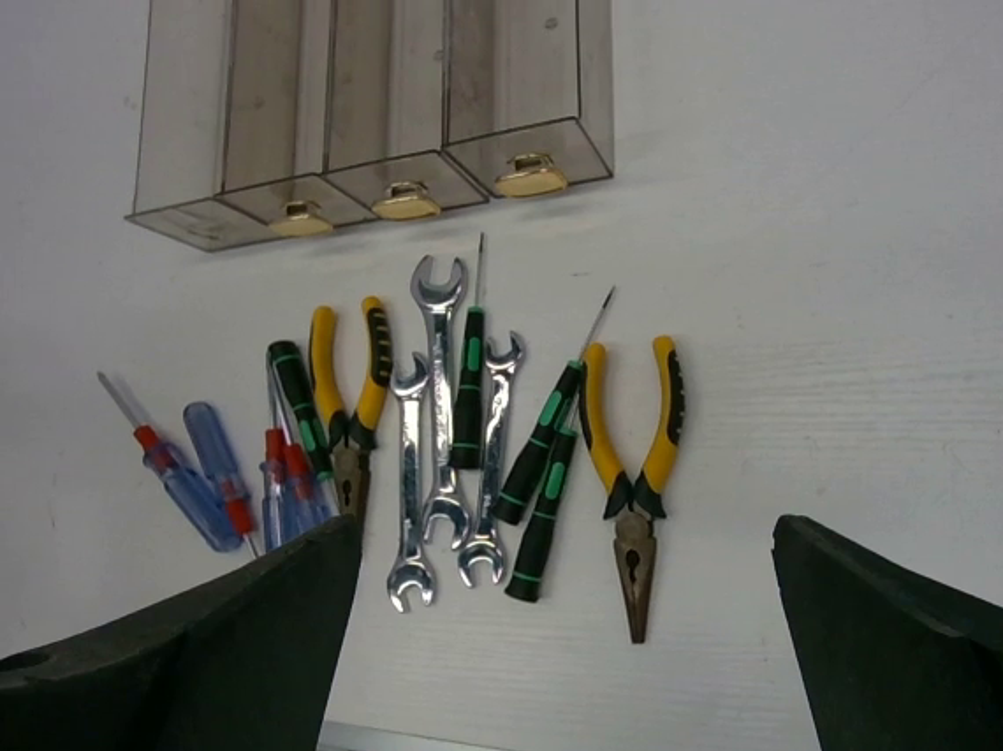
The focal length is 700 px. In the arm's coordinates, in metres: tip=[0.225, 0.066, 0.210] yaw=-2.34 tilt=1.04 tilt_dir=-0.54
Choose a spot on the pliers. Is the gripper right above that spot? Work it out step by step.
Pliers: pixel (636, 505)
Spot straight below the gripper: (724, 533)
Error right in the image ~ -0.044 m
Error up in the image ~ 0.016 m
Image right, in the arm's axes = (cos(yaw), sin(yaw)) = (cos(-2.34), sin(-2.34)) = (-0.696, -0.718)
Image up, in the arm's axes = (-sin(yaw), cos(yaw)) = (0.718, -0.696)
Move = error right * image right + error up * image up = -0.044 * (-0.696, -0.718) + 0.016 * (0.718, -0.696) = (0.042, 0.020) m
New position = tip + move = (0.225, 0.066) + (0.042, 0.020) = (0.267, 0.086) m
Distance to move = sqrt(0.042**2 + 0.020**2) = 0.047 m
Lined up (within 0.02 m)? 0.047 >= 0.02, so no
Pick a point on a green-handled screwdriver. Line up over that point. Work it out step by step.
Green-handled screwdriver: pixel (521, 482)
Spot straight below the gripper: (724, 533)
Error right in the image ~ -0.109 m
Error up in the image ~ 0.029 m
Image right, in the arm's axes = (cos(yaw), sin(yaw)) = (cos(-2.34), sin(-2.34)) = (-0.696, -0.718)
Image up, in the arm's axes = (-sin(yaw), cos(yaw)) = (0.718, -0.696)
Move = error right * image right + error up * image up = -0.109 * (-0.696, -0.718) + 0.029 * (0.718, -0.696) = (0.097, 0.058) m
New position = tip + move = (0.225, 0.066) + (0.097, 0.058) = (0.322, 0.124) m
Distance to move = sqrt(0.097**2 + 0.058**2) = 0.113 m
Already lined up (within 0.02 m)? 0.113 >= 0.02, so no
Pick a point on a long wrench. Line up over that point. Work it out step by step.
Long wrench: pixel (435, 299)
Spot straight below the gripper: (724, 533)
Error right in the image ~ -0.170 m
Error up in the image ~ 0.147 m
Image right, in the arm's axes = (cos(yaw), sin(yaw)) = (cos(-2.34), sin(-2.34)) = (-0.696, -0.718)
Image up, in the arm's axes = (-sin(yaw), cos(yaw)) = (0.718, -0.696)
Move = error right * image right + error up * image up = -0.170 * (-0.696, -0.718) + 0.147 * (0.718, -0.696) = (0.224, 0.020) m
New position = tip + move = (0.225, 0.066) + (0.224, 0.020) = (0.449, 0.086) m
Distance to move = sqrt(0.224**2 + 0.020**2) = 0.225 m
Already lined up (within 0.02 m)? 0.225 >= 0.02, so no
